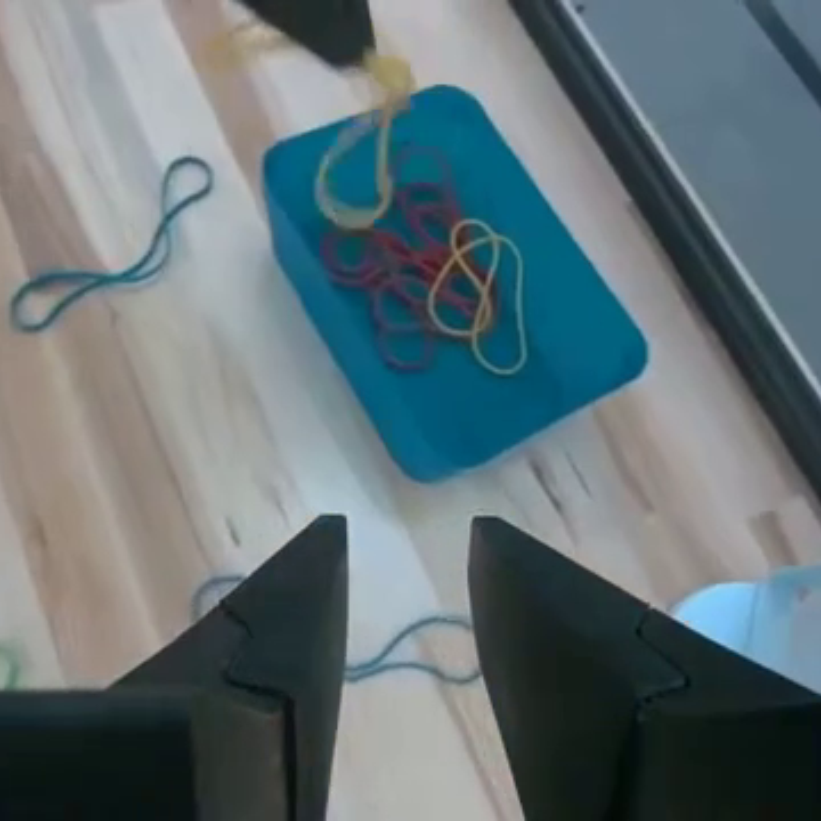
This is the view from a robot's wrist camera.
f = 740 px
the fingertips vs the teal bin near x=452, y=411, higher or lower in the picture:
lower
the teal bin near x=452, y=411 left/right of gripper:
right
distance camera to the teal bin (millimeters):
400
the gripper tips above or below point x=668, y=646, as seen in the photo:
above
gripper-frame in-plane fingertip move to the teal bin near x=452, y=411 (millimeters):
50 to the right, 83 down
